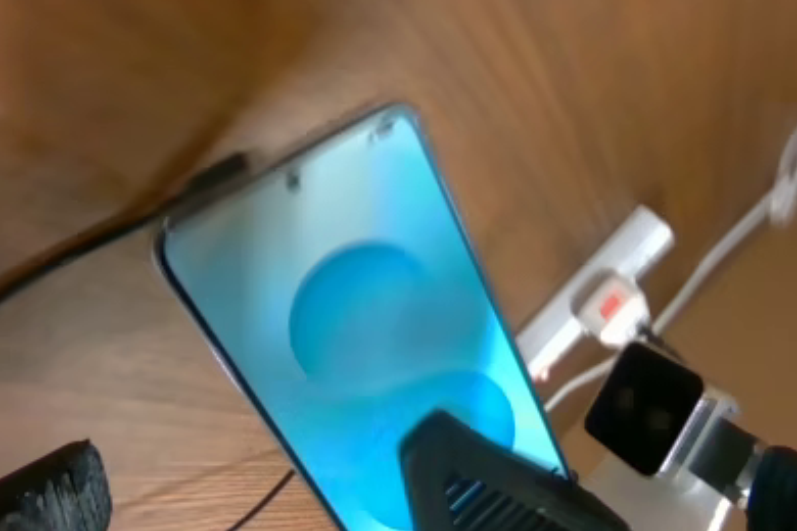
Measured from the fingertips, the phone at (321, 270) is 76 millimetres away.
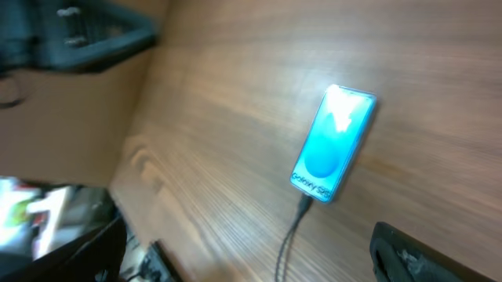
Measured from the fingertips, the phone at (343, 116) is 273 millimetres away.
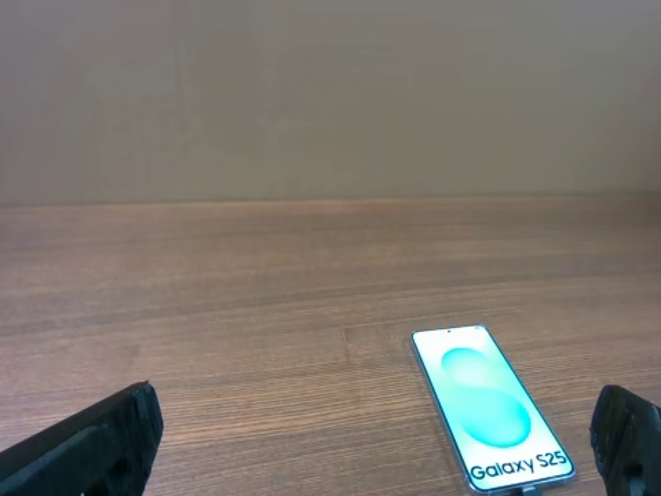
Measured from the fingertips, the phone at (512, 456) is 227 millimetres away.
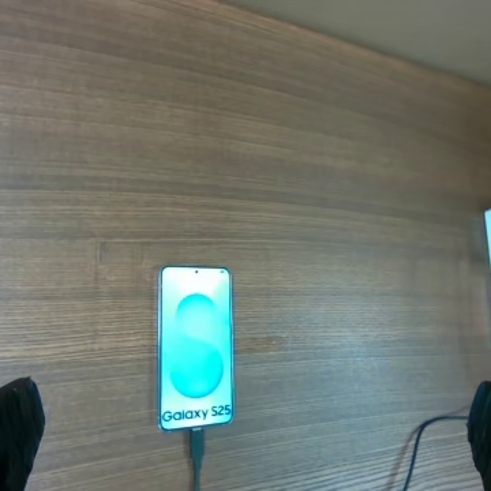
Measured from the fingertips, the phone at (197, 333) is 324 millimetres away.
